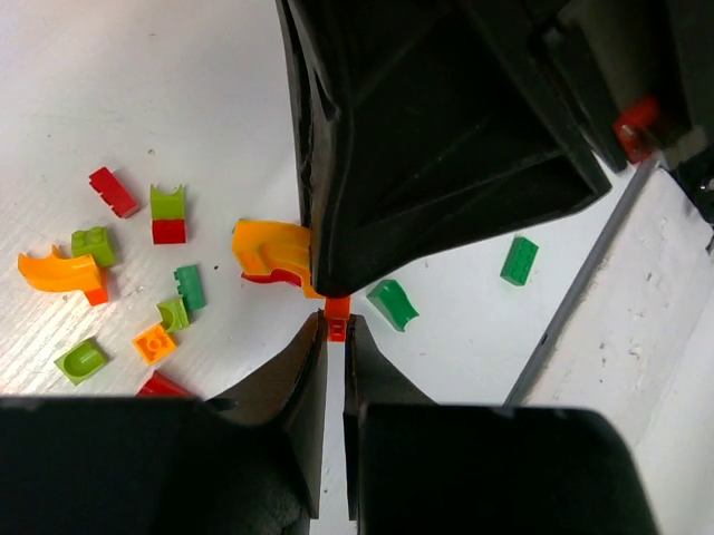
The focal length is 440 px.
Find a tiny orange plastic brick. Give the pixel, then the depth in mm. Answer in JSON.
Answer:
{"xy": [336, 303], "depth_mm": 137}

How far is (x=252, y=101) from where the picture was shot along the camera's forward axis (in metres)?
0.26

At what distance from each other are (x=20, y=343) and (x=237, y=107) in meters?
0.17

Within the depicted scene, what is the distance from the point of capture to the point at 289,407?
0.07 metres

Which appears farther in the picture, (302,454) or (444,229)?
(444,229)

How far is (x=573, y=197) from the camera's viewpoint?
0.311 ft

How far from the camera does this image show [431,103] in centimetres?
7.7

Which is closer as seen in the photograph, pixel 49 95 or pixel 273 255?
pixel 273 255

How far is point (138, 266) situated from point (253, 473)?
8.38 inches

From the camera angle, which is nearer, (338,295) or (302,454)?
(302,454)

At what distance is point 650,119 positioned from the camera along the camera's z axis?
7.4cm

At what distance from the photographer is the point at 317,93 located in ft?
0.23

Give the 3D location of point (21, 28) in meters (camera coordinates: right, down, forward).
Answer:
(-0.166, -0.121, 0.216)

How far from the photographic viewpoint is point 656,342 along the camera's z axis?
1.196 ft

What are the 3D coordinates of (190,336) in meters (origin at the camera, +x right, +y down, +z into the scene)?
(-0.091, 0.036, 0.240)

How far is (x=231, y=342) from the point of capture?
0.25 metres

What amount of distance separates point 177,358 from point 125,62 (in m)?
0.16

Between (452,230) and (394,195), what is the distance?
0.02m
